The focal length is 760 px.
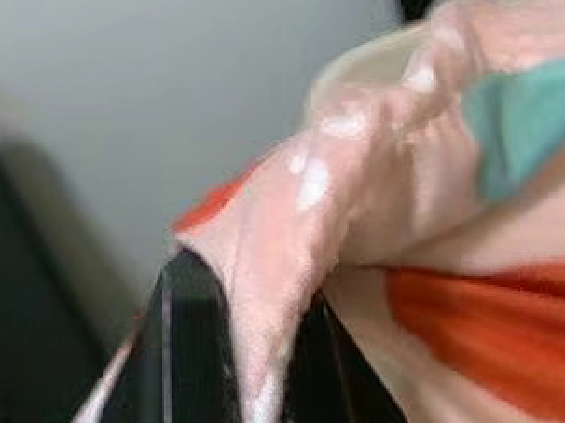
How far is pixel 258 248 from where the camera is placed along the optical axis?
0.09 m

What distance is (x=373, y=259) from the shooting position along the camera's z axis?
0.11 metres

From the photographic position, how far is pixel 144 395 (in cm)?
7.4

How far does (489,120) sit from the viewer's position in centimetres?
11.3

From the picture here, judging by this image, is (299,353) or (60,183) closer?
(299,353)

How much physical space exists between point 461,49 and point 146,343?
67 mm

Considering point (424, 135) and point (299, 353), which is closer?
point (299, 353)

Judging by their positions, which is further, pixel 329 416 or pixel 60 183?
pixel 60 183

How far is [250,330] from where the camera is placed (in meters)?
0.08

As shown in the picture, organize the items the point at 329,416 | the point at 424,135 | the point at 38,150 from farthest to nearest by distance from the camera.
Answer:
the point at 38,150
the point at 424,135
the point at 329,416

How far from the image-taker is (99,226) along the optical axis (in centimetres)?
82.2

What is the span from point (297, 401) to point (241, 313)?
11mm

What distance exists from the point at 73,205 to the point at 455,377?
2.438ft

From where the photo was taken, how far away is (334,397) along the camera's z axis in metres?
0.08

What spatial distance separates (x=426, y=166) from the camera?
0.10 metres

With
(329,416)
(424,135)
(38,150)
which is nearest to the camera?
(329,416)

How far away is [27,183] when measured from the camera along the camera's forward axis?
2.578 feet

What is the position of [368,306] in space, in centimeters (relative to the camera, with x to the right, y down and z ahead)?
(1.2, 1.3, 11.2)

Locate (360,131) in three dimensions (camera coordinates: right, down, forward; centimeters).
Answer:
(1.0, -1.0, 9.9)

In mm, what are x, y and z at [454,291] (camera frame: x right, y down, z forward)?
(24, 11, 113)

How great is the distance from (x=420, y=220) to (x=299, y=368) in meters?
0.04

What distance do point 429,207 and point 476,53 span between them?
0.093 ft
